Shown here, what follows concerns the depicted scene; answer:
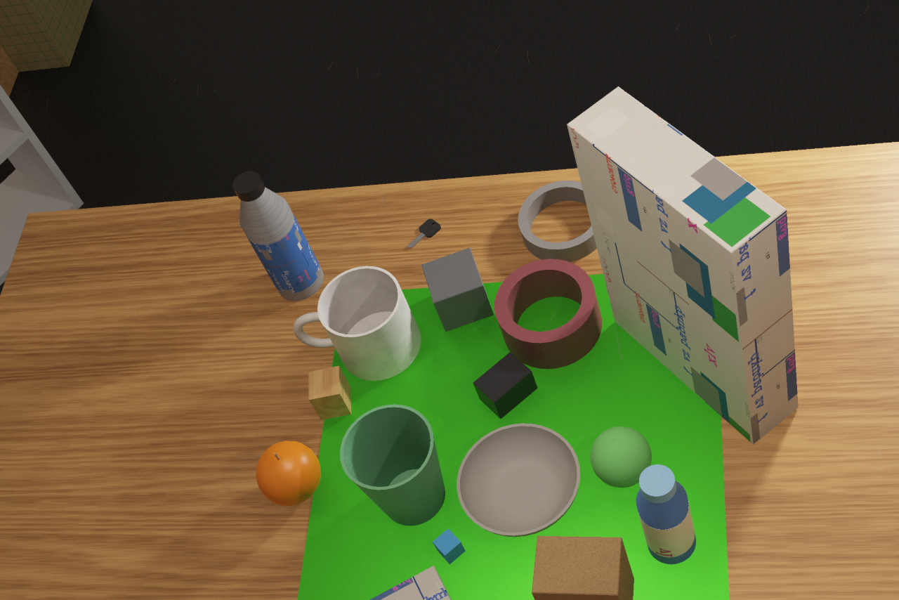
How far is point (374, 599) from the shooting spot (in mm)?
1234

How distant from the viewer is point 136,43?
3338mm

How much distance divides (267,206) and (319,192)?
0.199 meters

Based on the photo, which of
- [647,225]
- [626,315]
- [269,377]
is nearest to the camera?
[647,225]

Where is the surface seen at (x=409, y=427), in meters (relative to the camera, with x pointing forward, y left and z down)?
(1.282, 0.038, 0.121)

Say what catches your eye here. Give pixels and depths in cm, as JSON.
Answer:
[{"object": "cup", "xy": [392, 459], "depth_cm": 131.7}, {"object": "block", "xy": [505, 385], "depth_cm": 133.0}]

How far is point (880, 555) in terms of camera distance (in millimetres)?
1178

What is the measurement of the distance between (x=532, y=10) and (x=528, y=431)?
6.353ft

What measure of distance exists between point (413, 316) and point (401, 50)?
5.837 ft

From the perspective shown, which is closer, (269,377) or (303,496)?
(303,496)

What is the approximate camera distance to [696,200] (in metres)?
1.068

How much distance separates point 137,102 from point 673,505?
2353 mm

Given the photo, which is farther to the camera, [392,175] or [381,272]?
[392,175]

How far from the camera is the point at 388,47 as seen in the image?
3.113 metres

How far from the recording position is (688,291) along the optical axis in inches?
45.56

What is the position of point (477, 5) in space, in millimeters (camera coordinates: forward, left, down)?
(3125, -64, -680)

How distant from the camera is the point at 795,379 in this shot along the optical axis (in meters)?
1.235

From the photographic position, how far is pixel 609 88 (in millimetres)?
2874
